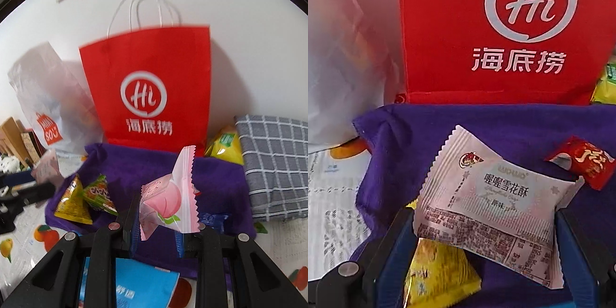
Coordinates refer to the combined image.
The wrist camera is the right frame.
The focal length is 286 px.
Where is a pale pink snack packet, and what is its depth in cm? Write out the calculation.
Location: (491, 190)
Opposite edges: (483, 257), (519, 166)
Apparent size = sqrt((519 - 483)^2 + (257 - 166)^2) = 98 px
True size: about 4.0 cm
Depth = focal length * true size / apparent size = 286 * 4.0 / 98 = 11.7 cm
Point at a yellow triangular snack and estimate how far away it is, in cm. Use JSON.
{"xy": [440, 278], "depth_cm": 17.7}
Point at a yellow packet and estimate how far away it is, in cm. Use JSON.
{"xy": [615, 83], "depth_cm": 35.2}
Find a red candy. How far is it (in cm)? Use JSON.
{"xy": [583, 162], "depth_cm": 28.5}
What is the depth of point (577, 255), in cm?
8.5
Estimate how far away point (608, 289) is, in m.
0.07
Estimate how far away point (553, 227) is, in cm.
11.1
